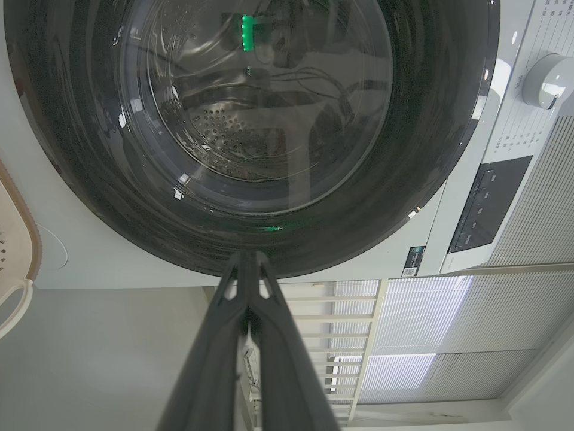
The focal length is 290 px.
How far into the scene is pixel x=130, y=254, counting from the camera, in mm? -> 430 mm
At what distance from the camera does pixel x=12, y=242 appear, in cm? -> 36 cm
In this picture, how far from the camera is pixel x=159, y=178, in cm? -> 37 cm
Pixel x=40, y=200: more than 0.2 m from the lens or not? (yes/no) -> yes
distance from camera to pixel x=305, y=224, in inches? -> 17 in
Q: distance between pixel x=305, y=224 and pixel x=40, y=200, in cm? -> 39 cm
